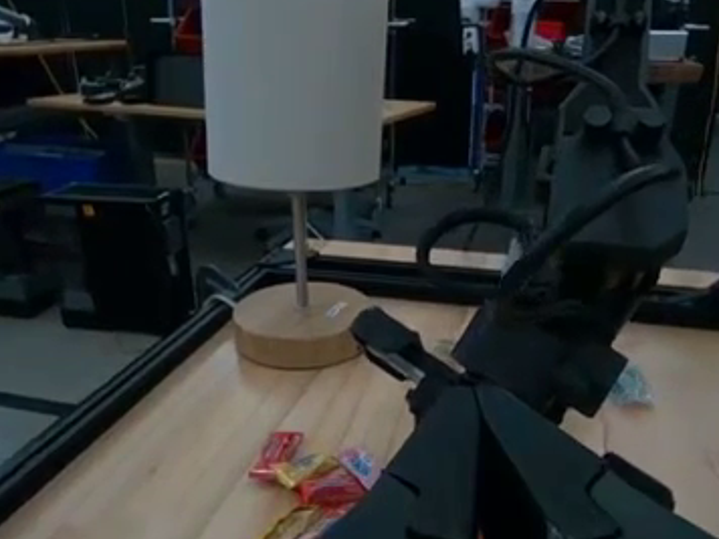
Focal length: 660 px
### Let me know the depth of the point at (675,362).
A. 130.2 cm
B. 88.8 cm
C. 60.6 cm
C

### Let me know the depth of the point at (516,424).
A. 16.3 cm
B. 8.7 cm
B

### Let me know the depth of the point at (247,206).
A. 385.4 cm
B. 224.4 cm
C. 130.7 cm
A

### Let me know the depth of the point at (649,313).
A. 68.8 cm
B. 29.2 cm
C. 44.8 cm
A

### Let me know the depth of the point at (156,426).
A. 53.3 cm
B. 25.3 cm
A

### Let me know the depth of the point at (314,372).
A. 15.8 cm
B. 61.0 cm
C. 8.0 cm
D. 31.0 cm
B

